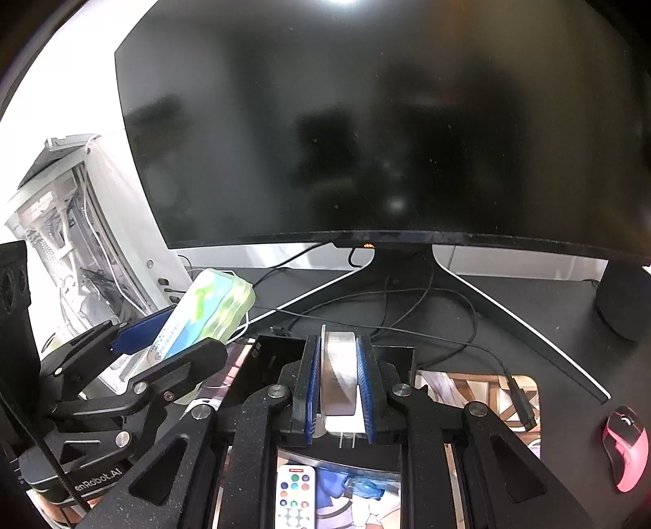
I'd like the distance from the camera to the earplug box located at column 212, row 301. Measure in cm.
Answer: 12.6 cm
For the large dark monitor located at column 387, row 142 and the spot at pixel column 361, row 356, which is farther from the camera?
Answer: The large dark monitor located at column 387, row 142
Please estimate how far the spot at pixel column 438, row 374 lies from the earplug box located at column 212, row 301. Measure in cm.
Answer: 25.3 cm
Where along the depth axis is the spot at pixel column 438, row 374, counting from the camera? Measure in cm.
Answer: 26.3 cm
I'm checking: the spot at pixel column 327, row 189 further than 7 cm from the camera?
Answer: Yes
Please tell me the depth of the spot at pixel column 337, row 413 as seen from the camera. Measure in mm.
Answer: 101 mm
